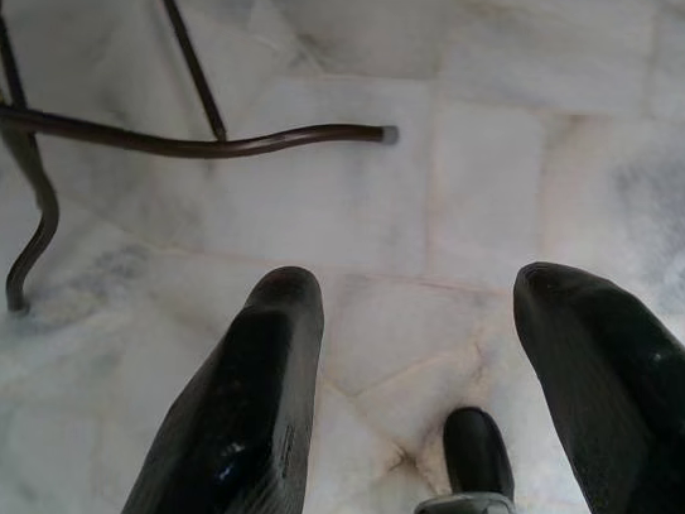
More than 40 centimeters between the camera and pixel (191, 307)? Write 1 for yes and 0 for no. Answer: 1
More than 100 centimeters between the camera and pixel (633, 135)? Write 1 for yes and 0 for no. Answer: 0
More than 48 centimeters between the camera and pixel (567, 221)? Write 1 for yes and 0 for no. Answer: 1
